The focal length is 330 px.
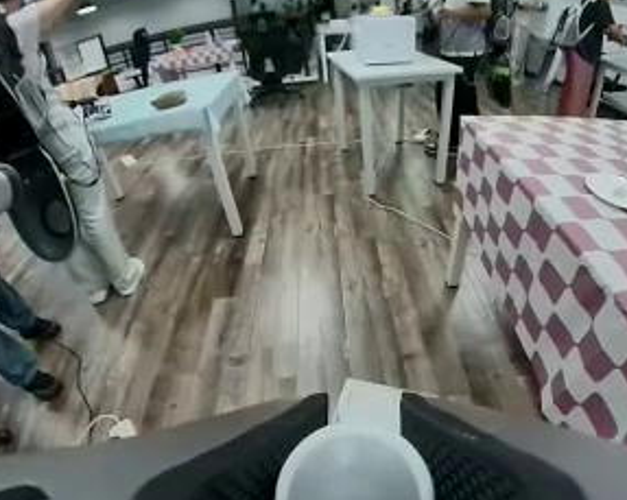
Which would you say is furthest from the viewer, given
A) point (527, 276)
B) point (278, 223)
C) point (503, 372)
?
point (278, 223)

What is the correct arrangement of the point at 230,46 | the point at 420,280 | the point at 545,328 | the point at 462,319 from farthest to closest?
the point at 230,46, the point at 420,280, the point at 462,319, the point at 545,328

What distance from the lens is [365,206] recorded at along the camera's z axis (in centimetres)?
193.5

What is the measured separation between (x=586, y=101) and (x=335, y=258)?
2.583 metres

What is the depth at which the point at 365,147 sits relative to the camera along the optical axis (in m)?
1.835

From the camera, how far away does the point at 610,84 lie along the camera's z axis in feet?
7.846

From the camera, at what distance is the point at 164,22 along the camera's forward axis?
4677 millimetres

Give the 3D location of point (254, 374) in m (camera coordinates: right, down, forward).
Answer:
(-0.229, 0.469, 1.224)

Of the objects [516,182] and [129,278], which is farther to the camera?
[129,278]

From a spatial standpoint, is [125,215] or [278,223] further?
[125,215]

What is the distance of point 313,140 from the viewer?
109.47 inches

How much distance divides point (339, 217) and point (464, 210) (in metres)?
0.946

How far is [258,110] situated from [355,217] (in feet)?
8.067

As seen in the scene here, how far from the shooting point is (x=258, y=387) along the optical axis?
1183mm

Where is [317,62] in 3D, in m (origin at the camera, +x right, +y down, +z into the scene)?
(-0.001, -2.850, 4.617)

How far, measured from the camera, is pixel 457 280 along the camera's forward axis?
1339 millimetres

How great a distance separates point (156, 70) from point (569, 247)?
4.188m

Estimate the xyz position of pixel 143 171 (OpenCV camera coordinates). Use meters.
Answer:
(-1.535, -0.685, 2.820)

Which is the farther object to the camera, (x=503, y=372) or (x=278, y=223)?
(x=278, y=223)

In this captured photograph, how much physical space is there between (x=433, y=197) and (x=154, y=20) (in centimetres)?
558.9

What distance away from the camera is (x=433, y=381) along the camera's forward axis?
1.079m

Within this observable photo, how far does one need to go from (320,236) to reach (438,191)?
0.829m

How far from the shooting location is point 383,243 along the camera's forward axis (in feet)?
5.478
